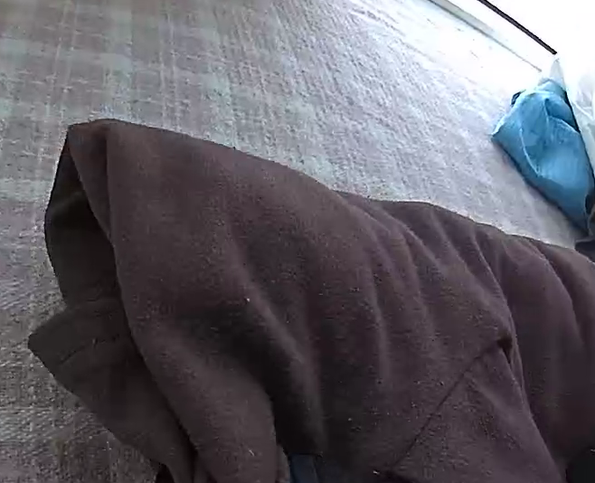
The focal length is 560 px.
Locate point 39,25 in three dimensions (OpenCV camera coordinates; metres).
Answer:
(-0.106, -0.095, 0.205)

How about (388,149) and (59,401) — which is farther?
(388,149)

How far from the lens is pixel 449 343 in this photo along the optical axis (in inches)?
5.22

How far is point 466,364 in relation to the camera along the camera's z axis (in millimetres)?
133

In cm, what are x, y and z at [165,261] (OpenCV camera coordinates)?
(-2.4, 0.4, 10.1)

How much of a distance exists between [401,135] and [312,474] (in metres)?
0.232

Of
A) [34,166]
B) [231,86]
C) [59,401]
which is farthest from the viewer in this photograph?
[231,86]

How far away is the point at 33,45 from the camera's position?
0.647 feet

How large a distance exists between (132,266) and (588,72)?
0.469 m

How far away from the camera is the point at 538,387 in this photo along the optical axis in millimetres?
152

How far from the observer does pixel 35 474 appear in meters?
0.117

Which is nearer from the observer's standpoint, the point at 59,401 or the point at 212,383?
the point at 212,383

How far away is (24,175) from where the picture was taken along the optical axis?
0.163m

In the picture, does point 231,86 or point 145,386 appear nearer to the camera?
point 145,386

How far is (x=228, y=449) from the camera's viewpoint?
3.63 inches

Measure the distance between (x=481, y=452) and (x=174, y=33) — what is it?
21.8 cm

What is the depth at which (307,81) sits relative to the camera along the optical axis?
11.03 inches

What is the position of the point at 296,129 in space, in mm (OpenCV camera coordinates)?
(0, -51, 251)

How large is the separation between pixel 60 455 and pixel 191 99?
153 mm

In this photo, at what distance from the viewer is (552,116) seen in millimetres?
403

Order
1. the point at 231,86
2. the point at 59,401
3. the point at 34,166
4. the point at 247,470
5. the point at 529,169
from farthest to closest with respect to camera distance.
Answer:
the point at 529,169, the point at 231,86, the point at 34,166, the point at 59,401, the point at 247,470

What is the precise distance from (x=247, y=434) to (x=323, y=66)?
0.795 ft

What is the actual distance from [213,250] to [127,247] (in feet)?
0.054
